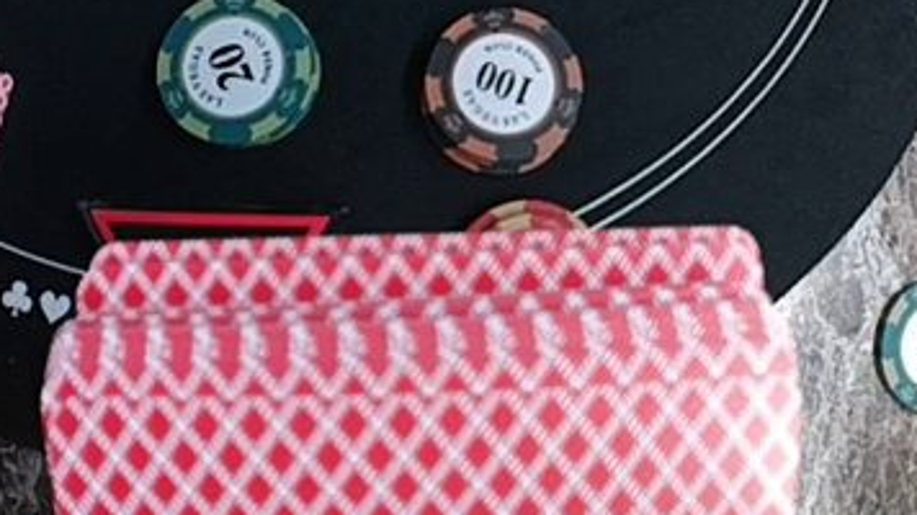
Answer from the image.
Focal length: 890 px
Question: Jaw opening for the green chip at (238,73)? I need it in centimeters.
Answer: Roughly 4cm.

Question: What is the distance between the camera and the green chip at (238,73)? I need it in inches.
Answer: Roughly 9in.

